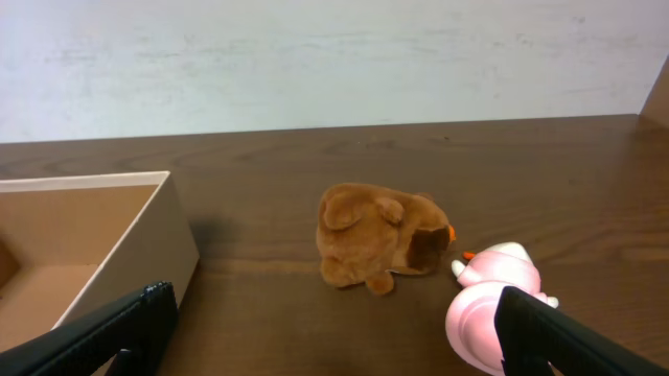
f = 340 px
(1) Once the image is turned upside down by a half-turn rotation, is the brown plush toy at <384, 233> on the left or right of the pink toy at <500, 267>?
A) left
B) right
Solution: B)
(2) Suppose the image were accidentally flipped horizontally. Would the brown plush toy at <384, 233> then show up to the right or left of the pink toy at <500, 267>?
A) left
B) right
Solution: B)
